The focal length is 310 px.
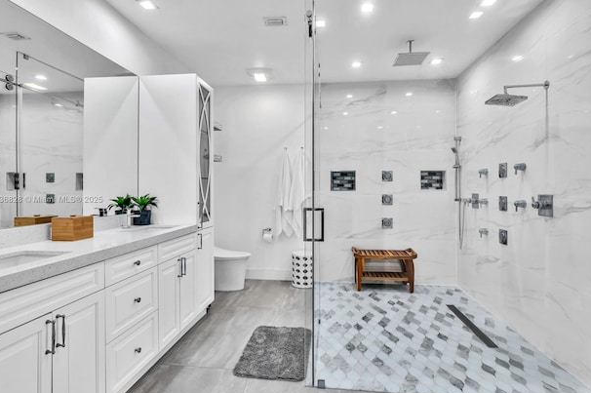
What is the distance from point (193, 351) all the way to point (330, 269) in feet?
4.07

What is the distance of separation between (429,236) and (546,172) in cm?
88

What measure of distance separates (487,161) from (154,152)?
265cm

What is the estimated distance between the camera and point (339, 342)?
2.26 m

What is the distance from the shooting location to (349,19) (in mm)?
2324

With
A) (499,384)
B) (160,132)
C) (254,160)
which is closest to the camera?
(499,384)

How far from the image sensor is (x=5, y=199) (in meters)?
1.64

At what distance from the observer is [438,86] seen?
243cm

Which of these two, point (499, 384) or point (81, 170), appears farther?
point (81, 170)

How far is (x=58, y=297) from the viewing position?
1.25 metres

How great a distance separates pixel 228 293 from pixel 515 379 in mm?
2699

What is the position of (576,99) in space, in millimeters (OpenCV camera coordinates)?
(1655, -567, 1882)

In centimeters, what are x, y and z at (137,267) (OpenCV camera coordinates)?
(-92, 41, 180)

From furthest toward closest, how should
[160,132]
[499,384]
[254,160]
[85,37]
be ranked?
[254,160], [160,132], [85,37], [499,384]

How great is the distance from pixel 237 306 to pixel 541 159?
2.80 meters

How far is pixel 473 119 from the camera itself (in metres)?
2.38

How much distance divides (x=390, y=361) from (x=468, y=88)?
79.9 inches

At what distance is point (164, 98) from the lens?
2.67 meters

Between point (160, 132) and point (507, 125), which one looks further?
point (160, 132)

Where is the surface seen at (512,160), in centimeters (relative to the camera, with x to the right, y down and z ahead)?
(151, -25, 221)

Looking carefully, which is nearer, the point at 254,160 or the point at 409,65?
the point at 409,65

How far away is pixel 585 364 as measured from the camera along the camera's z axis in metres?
1.82

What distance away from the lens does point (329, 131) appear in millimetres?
2679
